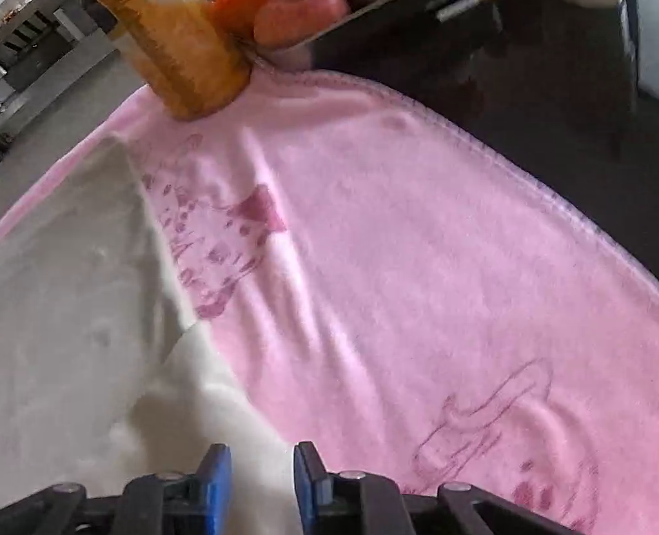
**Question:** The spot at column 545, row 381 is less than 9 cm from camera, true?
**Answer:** Nope.

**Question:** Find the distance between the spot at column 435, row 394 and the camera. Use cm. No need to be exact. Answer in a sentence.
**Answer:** The range from the camera to the spot at column 435, row 394 is 20 cm.

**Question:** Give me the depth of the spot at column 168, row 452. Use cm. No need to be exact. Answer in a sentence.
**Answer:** The depth of the spot at column 168, row 452 is 22 cm.

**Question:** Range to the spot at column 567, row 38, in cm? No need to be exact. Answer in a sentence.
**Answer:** Seen from the camera, the spot at column 567, row 38 lies at a depth of 31 cm.

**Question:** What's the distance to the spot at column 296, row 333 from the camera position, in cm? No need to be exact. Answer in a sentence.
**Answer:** The z-distance from the camera to the spot at column 296, row 333 is 24 cm.

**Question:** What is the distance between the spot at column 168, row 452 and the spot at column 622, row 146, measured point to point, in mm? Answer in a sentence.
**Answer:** Measured in 3D, the distance from the spot at column 168, row 452 to the spot at column 622, row 146 is 308 mm.

